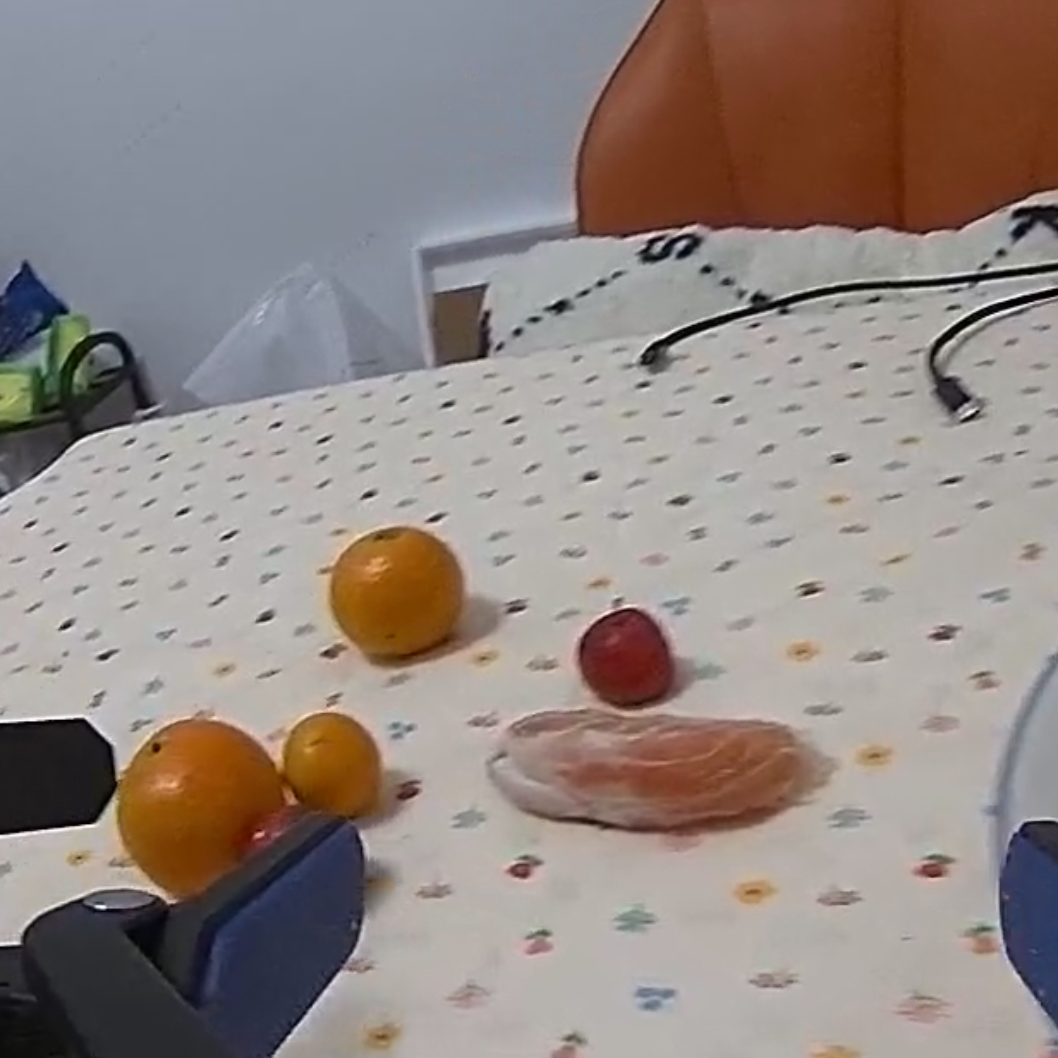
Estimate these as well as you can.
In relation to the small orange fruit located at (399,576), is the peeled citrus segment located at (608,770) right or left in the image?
right
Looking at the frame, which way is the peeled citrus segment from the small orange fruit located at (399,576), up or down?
down
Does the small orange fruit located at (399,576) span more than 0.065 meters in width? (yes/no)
no
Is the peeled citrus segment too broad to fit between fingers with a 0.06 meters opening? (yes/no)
no
